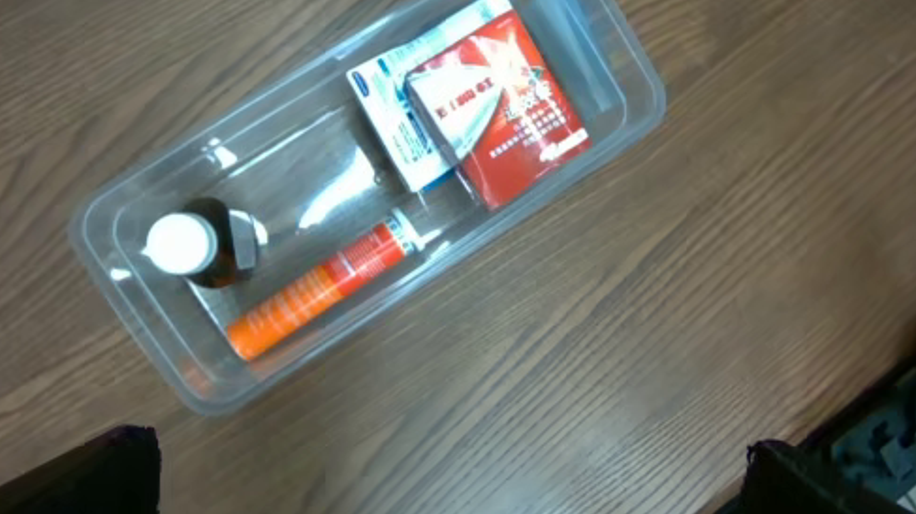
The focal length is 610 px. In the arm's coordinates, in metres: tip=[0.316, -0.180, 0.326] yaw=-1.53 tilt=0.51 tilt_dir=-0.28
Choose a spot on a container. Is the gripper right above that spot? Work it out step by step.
Container: at (284, 159)
Where the gripper would land: (364, 307)
Error right in the image ~ -0.054 m
Error up in the image ~ 0.099 m
Image right, in the arm's axes = (cos(yaw), sin(yaw)) = (cos(-1.53), sin(-1.53)) = (0.041, -0.999)
Image up, in the arm's axes = (-sin(yaw), cos(yaw)) = (0.999, 0.041)
Move = error right * image right + error up * image up = -0.054 * (0.041, -0.999) + 0.099 * (0.999, 0.041) = (0.097, 0.058) m
Target = tip + move = (0.316, -0.180) + (0.097, 0.058) = (0.413, -0.122) m
Distance to move = sqrt(0.097**2 + 0.058**2) = 0.113 m
Lined up (within 0.02 m)? 0.113 >= 0.02, so no
